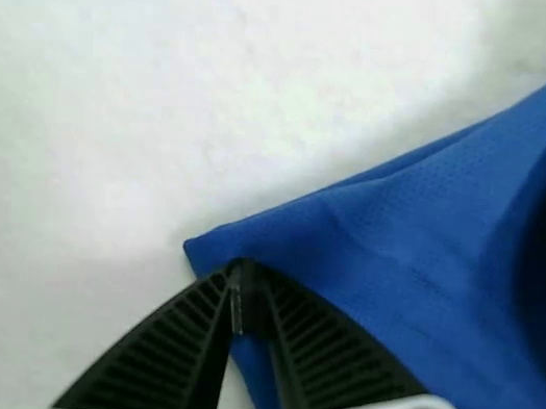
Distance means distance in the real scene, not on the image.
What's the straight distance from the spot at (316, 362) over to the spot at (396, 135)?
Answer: 7.2 cm
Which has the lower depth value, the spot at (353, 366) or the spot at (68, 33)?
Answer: the spot at (353, 366)
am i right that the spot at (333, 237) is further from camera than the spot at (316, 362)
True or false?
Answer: true
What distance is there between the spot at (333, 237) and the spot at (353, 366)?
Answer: 4.7 cm
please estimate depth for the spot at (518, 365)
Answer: 13.8 cm
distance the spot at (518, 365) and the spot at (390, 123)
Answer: 8.0 cm
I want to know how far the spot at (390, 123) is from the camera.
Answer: 13.5 cm
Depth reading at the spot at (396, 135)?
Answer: 13.5 cm
